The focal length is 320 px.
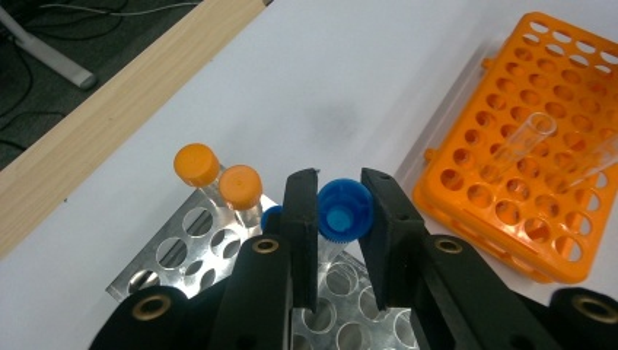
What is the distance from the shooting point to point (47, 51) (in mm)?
1224

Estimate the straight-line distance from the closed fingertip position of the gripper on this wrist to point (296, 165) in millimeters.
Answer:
188

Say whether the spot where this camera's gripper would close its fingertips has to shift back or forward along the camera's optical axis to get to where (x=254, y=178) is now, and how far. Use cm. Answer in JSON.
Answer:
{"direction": "forward", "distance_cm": 4.2}

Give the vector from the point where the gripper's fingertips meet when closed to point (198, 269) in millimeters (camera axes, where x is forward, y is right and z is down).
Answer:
(76, -75, 49)

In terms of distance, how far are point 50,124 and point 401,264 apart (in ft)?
4.698

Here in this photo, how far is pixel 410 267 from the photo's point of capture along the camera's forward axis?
7.9 cm

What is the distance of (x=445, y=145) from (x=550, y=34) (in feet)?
0.570

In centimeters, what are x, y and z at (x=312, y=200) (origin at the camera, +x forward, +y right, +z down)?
(8.8, 0.1, 0.7)

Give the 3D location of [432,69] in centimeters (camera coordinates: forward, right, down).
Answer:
(34.6, 13.5, -11.7)

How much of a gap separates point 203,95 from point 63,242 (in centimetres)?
18.5

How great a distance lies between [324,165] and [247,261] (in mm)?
235

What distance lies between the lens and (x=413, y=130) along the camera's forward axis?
12.40 inches

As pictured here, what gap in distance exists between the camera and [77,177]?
31.8cm

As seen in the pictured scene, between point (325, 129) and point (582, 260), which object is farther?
point (325, 129)

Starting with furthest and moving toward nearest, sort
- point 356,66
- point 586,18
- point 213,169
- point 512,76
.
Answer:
1. point 586,18
2. point 356,66
3. point 512,76
4. point 213,169

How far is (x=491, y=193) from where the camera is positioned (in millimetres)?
235

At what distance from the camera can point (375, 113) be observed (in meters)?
0.324

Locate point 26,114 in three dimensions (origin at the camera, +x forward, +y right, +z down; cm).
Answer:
(114.5, -102.8, -22.2)

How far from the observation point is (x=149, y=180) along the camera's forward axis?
0.961ft

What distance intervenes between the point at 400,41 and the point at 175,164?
0.306 m

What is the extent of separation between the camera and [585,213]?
0.229 m

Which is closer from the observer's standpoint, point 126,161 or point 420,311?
point 420,311

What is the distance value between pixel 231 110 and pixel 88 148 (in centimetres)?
15.8

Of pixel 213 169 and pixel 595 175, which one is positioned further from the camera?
pixel 595 175

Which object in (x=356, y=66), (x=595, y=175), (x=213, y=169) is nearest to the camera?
(x=213, y=169)

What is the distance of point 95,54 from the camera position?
125.6cm

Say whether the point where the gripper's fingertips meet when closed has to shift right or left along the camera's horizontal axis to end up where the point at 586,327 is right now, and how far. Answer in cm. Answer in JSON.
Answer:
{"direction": "right", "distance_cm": 3.8}
